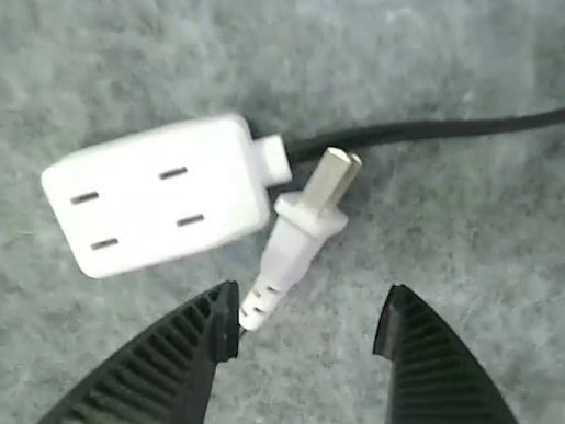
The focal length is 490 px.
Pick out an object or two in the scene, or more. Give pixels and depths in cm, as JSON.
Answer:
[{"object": "white outlet socket", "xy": [149, 201], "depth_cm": 11.7}, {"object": "loose two-prong plug", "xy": [300, 243], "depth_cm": 12.5}]

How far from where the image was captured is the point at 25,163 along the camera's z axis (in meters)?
0.134

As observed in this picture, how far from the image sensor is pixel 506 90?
0.412 ft

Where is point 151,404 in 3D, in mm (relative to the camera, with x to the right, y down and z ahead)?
(-23, 35, 88)

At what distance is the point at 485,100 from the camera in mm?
126

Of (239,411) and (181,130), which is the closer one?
(181,130)

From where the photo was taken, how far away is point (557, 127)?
0.423ft

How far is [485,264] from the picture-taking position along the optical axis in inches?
5.55

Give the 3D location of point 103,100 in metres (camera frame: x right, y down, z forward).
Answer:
(-0.046, -0.029, 0.128)

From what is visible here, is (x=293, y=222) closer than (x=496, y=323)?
Yes

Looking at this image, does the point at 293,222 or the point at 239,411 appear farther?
the point at 239,411

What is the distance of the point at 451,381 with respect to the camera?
0.094 meters

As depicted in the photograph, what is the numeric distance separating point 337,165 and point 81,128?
0.068 metres

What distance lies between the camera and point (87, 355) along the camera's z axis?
0.501ft

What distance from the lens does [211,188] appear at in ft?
0.385

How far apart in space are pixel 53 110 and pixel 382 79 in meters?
0.085

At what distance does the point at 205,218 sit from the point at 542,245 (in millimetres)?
93
